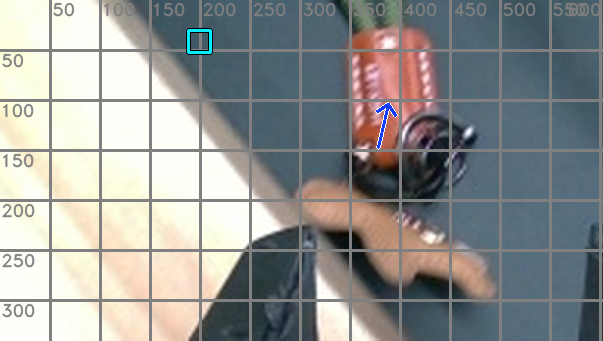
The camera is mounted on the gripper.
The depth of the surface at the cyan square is 218 millimetres.
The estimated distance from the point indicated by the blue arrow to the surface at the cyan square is 65 millimetres.
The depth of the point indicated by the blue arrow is 195 millimetres.
